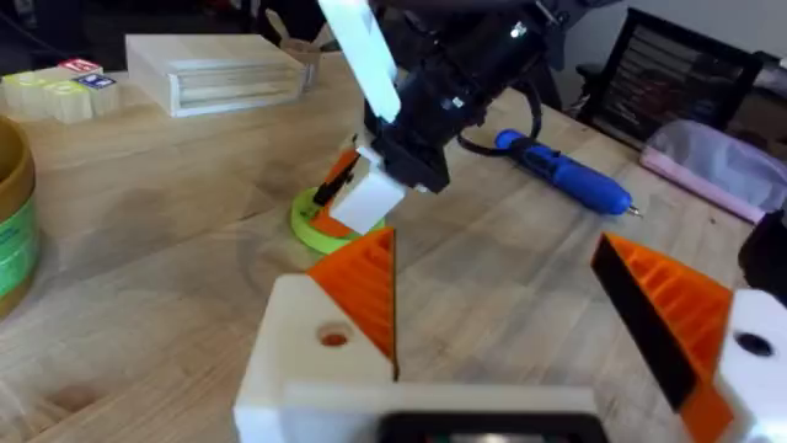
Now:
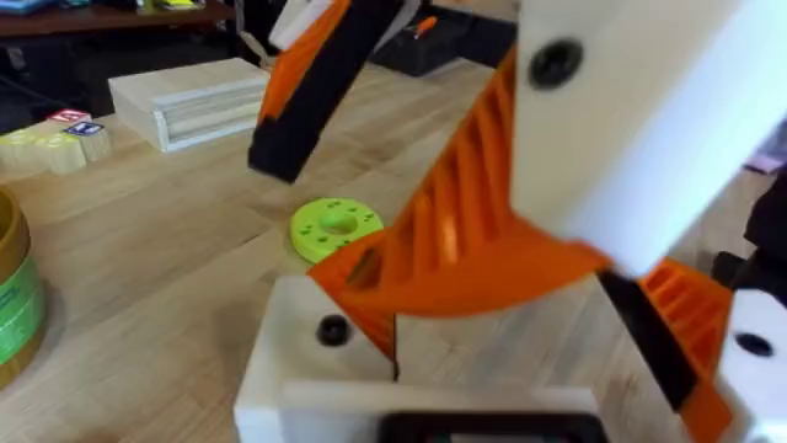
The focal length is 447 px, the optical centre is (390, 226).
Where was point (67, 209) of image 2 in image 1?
[68, 159]
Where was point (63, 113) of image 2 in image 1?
[75, 62]
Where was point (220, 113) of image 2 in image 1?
[234, 87]
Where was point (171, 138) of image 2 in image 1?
[182, 104]
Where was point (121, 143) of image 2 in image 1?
[129, 101]
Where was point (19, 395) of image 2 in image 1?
[0, 339]
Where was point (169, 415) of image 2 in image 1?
[153, 379]
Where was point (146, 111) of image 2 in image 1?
[161, 73]
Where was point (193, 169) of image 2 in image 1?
[201, 138]
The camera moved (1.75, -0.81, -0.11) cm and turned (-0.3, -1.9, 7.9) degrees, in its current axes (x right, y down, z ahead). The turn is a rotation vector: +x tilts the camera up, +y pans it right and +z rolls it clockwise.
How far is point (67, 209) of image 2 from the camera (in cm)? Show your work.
Same point in image 1: (68, 159)
Lens distortion: small
With the camera's turn undone = (68, 159) rotated by (0.3, 1.9, -7.9) degrees = (84, 201)
Parallax in x = 84 - 67 = 17 px
Pixels from centre = 84 - 390 = -306 px
Depth = (focal length * move right - pixels from centre * move ahead) / parallax = (447 * 1.75 - (-306) * (-0.11)) / 17 = (782.25 - 33.66) / 17 = 748.59 / 17 = 44.0 cm
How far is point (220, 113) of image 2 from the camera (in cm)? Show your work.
Same point in image 1: (234, 87)
Lens distortion: small
With the camera's turn undone = (234, 87) rotated by (0.3, 1.9, -7.9) degrees = (233, 108)
Parallax in x = 233 - 220 = 13 px
Pixels from centre = 233 - 390 = -157 px
Depth = (focal length * move right - pixels from centre * move ahead) / parallax = (447 * 1.75 - (-157) * (-0.11)) / 13 = (782.25 - 17.27) / 13 = 764.98 / 13 = 58.8 cm
